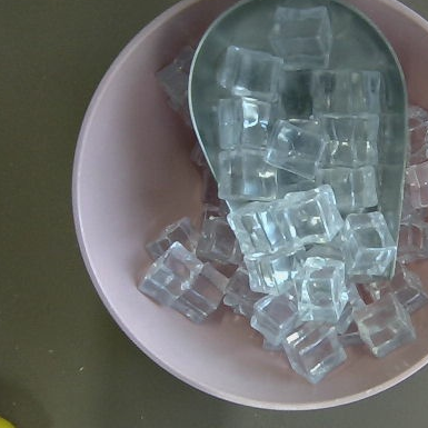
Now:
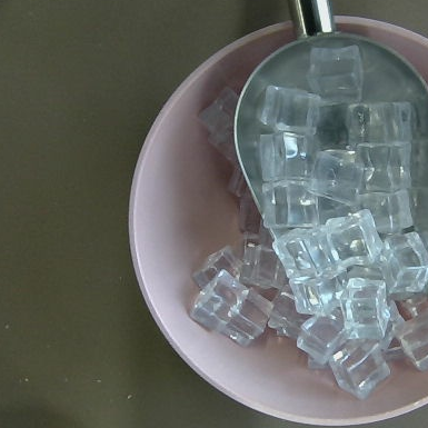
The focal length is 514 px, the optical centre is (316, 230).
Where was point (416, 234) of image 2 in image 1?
[380, 214]
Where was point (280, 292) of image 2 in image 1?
[237, 269]
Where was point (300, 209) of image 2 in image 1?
[259, 181]
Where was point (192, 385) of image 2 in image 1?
[148, 360]
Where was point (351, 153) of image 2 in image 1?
[315, 124]
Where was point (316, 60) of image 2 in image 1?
[282, 20]
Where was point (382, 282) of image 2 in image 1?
[341, 263]
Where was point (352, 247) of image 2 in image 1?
[313, 224]
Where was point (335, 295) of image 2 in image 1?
[290, 274]
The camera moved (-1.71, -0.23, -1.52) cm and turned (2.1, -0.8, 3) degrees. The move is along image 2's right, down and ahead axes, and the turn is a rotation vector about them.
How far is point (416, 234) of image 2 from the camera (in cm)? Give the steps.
Match in image 1: (380, 214)
Lens distortion: small
Corrected for the turn = (380, 214) rotated by (-2.1, 0.8, -3) degrees = (387, 229)
Shift in x = 387 - 416 = -29 px
Pixels from centre = 387 - 316 = 71 px
Depth = (focal length · move right - pixels from centre · move ahead) / shift = (514 · (-1.71) - 71 · (-1.52)) / (-29) = (-878.94 - (-107.92)) / (-29) = -771.02 / (-29) = 26.6 cm
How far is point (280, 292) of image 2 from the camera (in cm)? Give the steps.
Match in image 1: (237, 269)
Lens distortion: small
Corrected for the turn = (237, 269) rotated by (-2.1, 0.8, -3) degrees = (247, 292)
Shift in x = 247 - 280 = -33 px
Pixels from centre = 247 - 316 = -69 px
Depth = (focal length · move right - pixels from centre · move ahead) / shift = (514 · (-1.71) - (-69) · (-1.52)) / (-33) = (-878.94 - 104.88) / (-33) = -983.82 / (-33) = 29.8 cm
